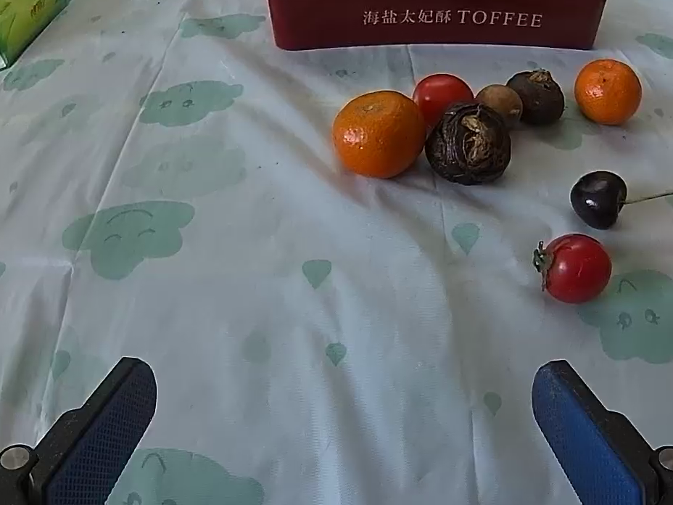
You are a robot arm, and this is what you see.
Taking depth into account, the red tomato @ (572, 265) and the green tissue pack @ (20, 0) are 509 millimeters apart.
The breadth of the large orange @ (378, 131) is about 41 millimeters.
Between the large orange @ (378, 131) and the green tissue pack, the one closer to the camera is the large orange.
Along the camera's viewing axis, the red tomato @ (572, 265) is 150 millimeters out.
